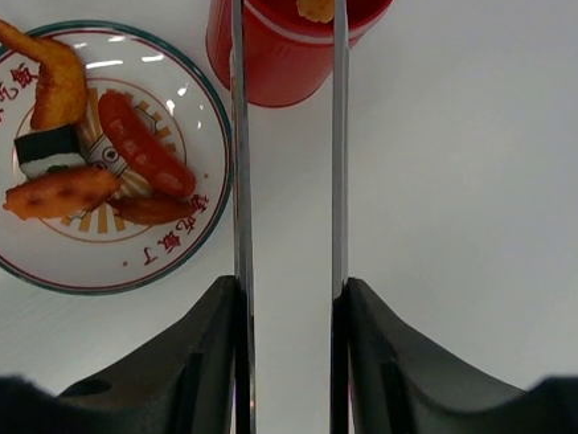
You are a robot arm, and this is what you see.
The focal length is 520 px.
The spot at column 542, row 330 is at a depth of 46.1 cm.
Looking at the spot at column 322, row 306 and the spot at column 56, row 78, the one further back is the spot at column 322, row 306.
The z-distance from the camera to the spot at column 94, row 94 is 39.1 cm.
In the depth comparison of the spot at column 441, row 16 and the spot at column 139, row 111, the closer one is the spot at column 139, row 111.
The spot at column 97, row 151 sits 39.1 cm from the camera.
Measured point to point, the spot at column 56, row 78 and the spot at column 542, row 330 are 45.1 cm apart.
